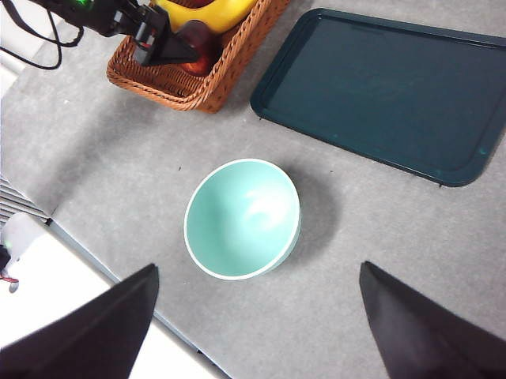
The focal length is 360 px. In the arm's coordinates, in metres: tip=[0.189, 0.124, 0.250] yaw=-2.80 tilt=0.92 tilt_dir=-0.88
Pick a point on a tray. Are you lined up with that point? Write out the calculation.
Tray: pixel (387, 86)
Where the gripper would land, going straight down: (367, 333)
Gap right in the image ~ 0.055 m
Gap up in the image ~ 0.245 m
Image right, in the arm's axes = (cos(yaw), sin(yaw)) = (cos(-2.80), sin(-2.80)) = (-0.942, -0.335)
Image up, in the arm's axes = (-sin(yaw), cos(yaw)) = (0.335, -0.942)
Move = gap right * image right + gap up * image up = 0.055 * (-0.942, -0.335) + 0.245 * (0.335, -0.942) = (0.030, -0.249) m
Goal = tip + move = (0.189, 0.124) + (0.030, -0.249) = (0.219, -0.125) m
Distance to move = sqrt(0.030**2 + (-0.249)**2) = 0.251 m
Lined up (within 0.02 m)? 0.251 >= 0.02, so no
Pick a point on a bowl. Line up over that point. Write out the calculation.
Bowl: pixel (242, 219)
Where the gripper would land, going straight down: (367, 333)
Gap right in the image ~ -0.117 m
Gap up in the image ~ 0.119 m
Image right, in the arm's axes = (cos(yaw), sin(yaw)) = (cos(-2.80), sin(-2.80)) = (-0.942, -0.335)
Image up, in the arm's axes = (-sin(yaw), cos(yaw)) = (0.335, -0.942)
Move = gap right * image right + gap up * image up = -0.117 * (-0.942, -0.335) + 0.119 * (0.335, -0.942) = (0.150, -0.073) m
Goal = tip + move = (0.189, 0.124) + (0.150, -0.073) = (0.339, 0.051) m
Distance to move = sqrt(0.150**2 + (-0.073)**2) = 0.167 m
Lined up already (within 0.02 m)? 0.167 >= 0.02, so no
